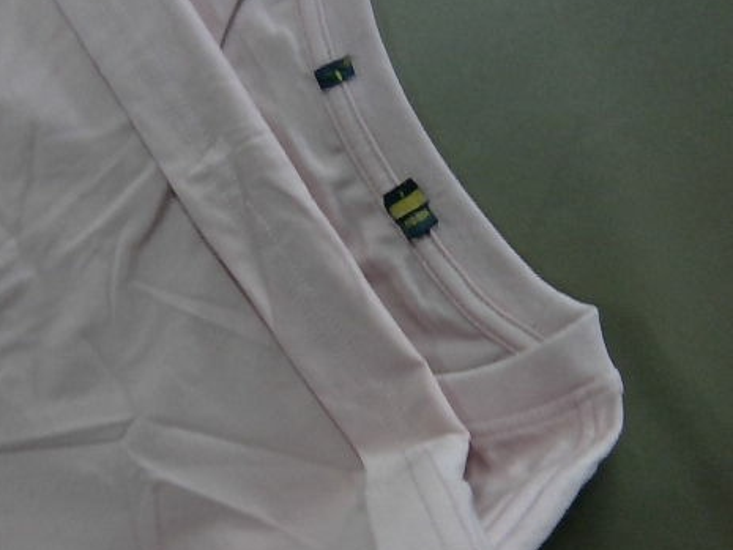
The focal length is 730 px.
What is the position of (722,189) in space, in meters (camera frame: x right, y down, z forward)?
(0.105, -0.025, 0.224)

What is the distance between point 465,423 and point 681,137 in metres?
0.107

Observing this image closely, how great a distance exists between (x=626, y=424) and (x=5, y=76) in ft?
0.782

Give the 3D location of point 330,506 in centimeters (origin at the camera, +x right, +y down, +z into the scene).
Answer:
(-1.2, 7.4, 23.0)

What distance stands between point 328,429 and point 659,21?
161 millimetres

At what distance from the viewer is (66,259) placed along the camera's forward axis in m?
0.248

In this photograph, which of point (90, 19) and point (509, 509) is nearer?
point (509, 509)

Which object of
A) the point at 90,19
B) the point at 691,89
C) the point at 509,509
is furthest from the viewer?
the point at 90,19

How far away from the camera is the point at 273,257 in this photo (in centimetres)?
23.5

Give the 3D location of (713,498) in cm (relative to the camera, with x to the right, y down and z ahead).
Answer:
(10.4, 6.7, 22.4)

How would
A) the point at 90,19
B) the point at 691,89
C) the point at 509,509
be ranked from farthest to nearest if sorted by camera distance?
1. the point at 90,19
2. the point at 691,89
3. the point at 509,509

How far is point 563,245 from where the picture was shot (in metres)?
0.230

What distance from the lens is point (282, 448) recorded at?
9.31 inches

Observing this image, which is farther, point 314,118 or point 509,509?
point 314,118

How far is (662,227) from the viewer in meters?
0.226

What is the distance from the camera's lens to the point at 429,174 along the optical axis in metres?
0.233

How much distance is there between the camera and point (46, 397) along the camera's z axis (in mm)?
247

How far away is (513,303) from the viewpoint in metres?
0.227

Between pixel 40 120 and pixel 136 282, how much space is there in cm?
6.7

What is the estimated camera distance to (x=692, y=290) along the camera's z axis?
0.739ft

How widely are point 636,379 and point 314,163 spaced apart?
0.396 ft

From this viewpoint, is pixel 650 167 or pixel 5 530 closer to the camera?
pixel 650 167

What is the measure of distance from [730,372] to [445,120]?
11.5 centimetres
